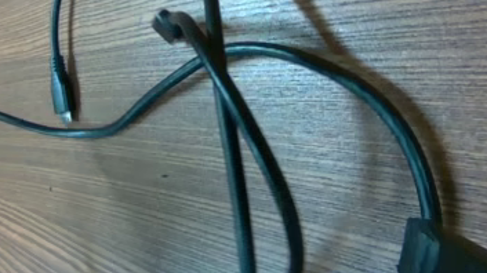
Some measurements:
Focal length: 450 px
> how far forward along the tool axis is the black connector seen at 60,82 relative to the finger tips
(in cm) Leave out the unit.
19.6
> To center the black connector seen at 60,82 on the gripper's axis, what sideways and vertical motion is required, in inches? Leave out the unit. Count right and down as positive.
[-3.6, 2.2]
